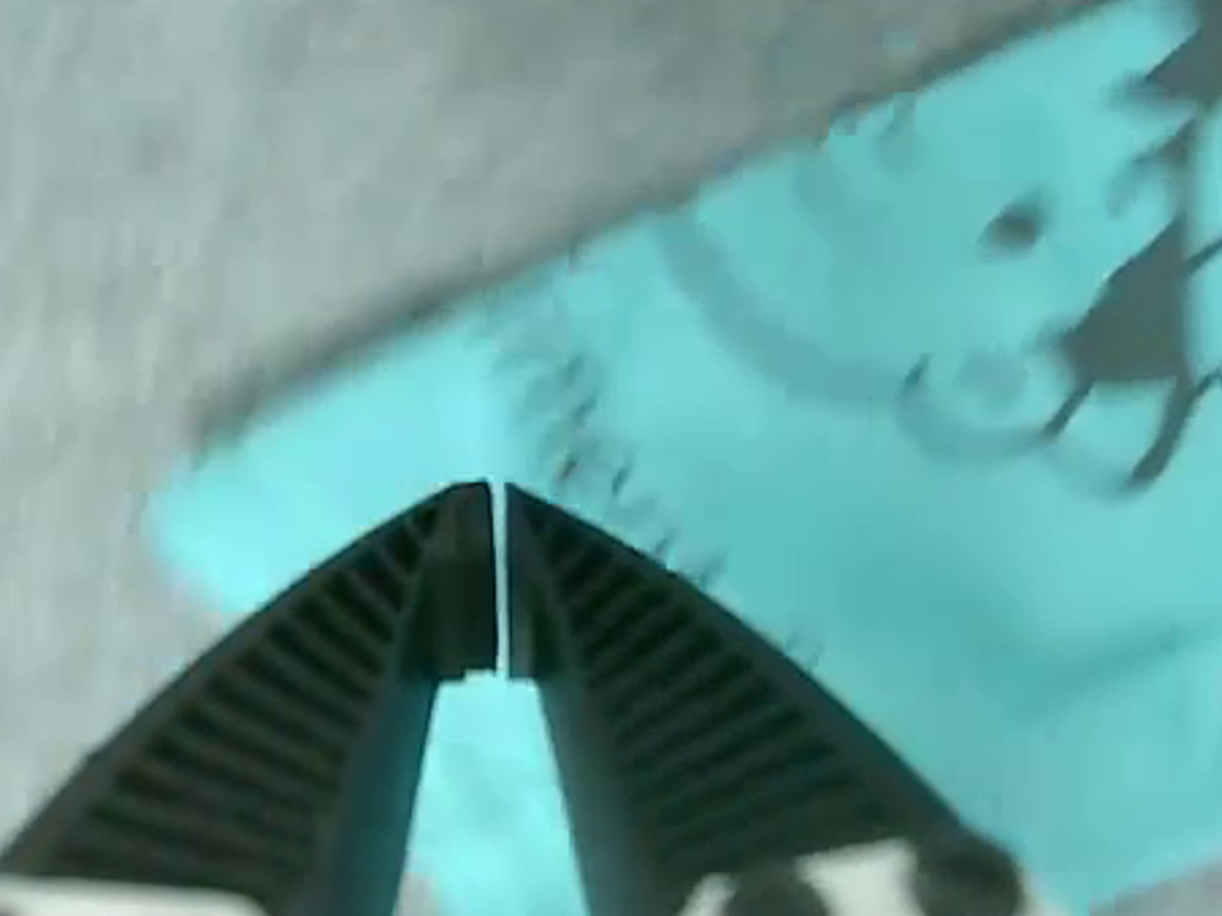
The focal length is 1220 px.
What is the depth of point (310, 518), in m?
0.22
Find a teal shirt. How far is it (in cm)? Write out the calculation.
Location: (976, 608)
Endpoints: (771, 154), (1106, 904)
Span in pixels = sqrt((1106 - 771)^2 + (904 - 154)^2) = 821 px
Physical span: about 15.1 cm
Distance = focal length * physical span / span in pixels = 1220 * 15.1 / 821 = 22.4 cm
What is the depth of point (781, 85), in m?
0.20
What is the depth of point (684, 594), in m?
0.11
